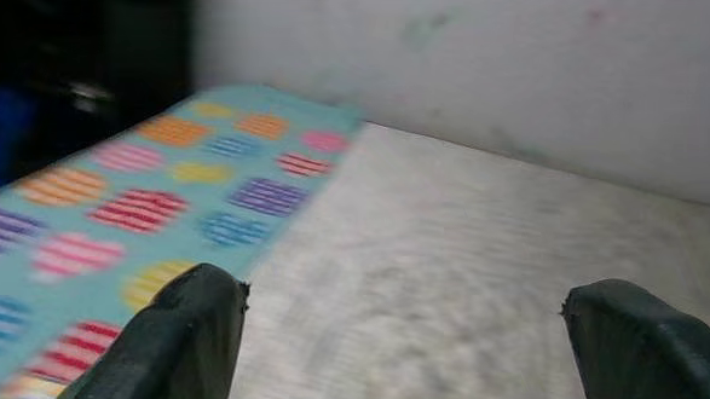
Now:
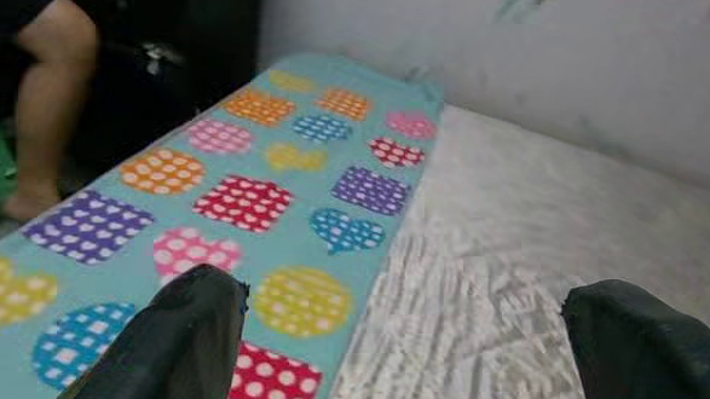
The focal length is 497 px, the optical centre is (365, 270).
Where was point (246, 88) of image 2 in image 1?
[160, 117]
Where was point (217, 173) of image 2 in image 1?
[118, 188]
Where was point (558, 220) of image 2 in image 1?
[453, 215]
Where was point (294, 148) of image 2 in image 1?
[200, 164]
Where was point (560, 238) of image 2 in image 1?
[451, 230]
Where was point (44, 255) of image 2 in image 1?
out of view
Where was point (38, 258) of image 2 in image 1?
out of view
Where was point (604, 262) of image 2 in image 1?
[491, 249]
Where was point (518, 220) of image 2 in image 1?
[412, 217]
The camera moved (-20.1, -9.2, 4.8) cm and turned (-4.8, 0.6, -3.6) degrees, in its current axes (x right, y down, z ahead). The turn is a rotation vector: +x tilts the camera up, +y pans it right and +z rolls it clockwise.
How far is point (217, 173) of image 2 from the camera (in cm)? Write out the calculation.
Match in image 1: (118, 188)
Lens distortion: small
Without the rotation = (118, 188) rotated by (4.8, -0.6, 3.6) degrees = (114, 128)
Parallax in x = 114 - 217 = -103 px
Pixels from centre = 114 - 365 = -251 px
Depth = (focal length * move right - pixels from centre * move ahead) / parallax = (497 * (-20.1) - (-251) * 4.8) / (-103) = (-9989.7 - (-1204.8)) / (-103) = -8784.9 / (-103) = 85.3 cm
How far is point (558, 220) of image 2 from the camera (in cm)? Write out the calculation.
Match in image 1: (453, 215)
Lens distortion: small
Without the rotation = (453, 215) rotated by (4.8, -0.6, 3.6) degrees = (453, 178)
Parallax in x = 453 - 558 = -105 px
Pixels from centre = 453 - 365 = 88 px
Depth = (focal length * move right - pixels from centre * move ahead) / parallax = (497 * (-20.1) - 88 * 4.8) / (-105) = (-9989.7 - 422.4) / (-105) = -10412.1 / (-105) = 99.2 cm
